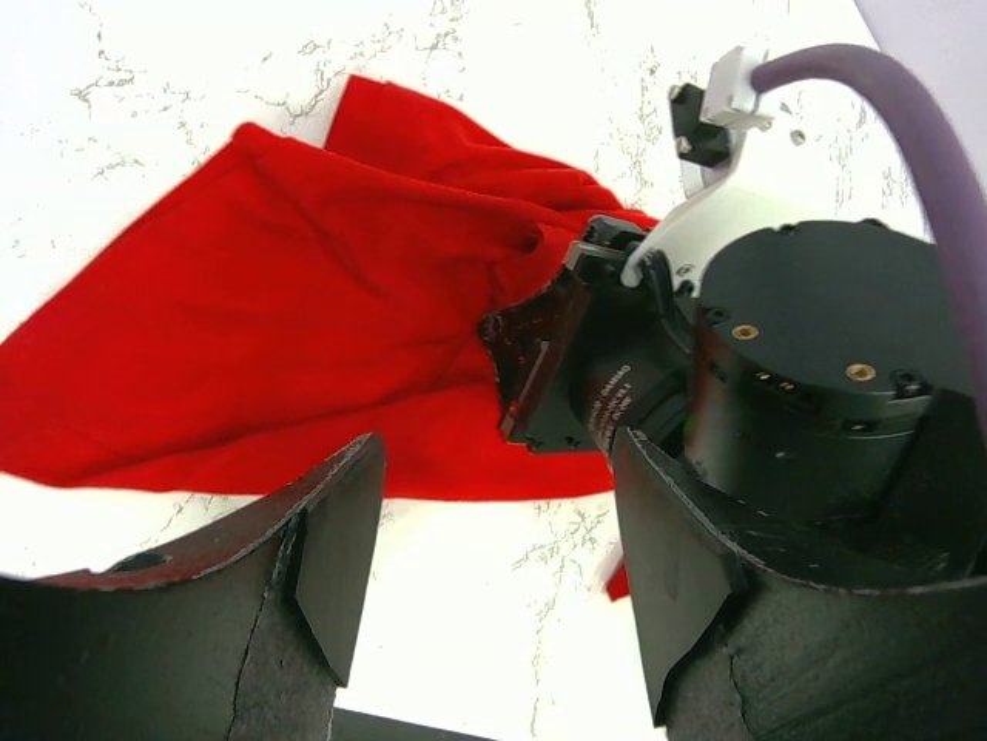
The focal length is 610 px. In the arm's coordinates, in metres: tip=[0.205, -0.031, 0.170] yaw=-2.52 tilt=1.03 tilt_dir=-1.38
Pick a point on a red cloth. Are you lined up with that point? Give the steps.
Red cloth: at (289, 309)
Going straight down, the gripper lands at: (301, 417)
Error right in the image ~ -0.006 m
Error up in the image ~ 0.050 m
Image right, in the arm's axes = (cos(yaw), sin(yaw)) = (cos(-2.52), sin(-2.52)) = (-0.813, -0.582)
Image up, in the arm's axes = (-sin(yaw), cos(yaw)) = (0.582, -0.813)
Move = error right * image right + error up * image up = -0.006 * (-0.813, -0.582) + 0.050 * (0.582, -0.813) = (0.034, -0.037) m
New position = tip + move = (0.205, -0.031) + (0.034, -0.037) = (0.239, -0.068) m
Distance to move = sqrt(0.034**2 + (-0.037)**2) = 0.050 m
Lined up (within 0.02 m)? 0.050 >= 0.02, so no
